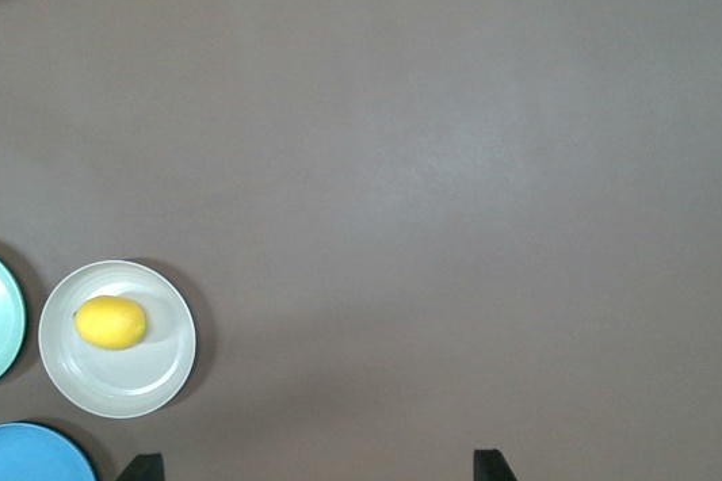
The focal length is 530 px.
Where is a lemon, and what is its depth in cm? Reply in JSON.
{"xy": [110, 323], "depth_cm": 61.0}
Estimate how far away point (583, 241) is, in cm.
63.9
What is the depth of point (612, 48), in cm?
62.0
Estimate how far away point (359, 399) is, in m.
0.665
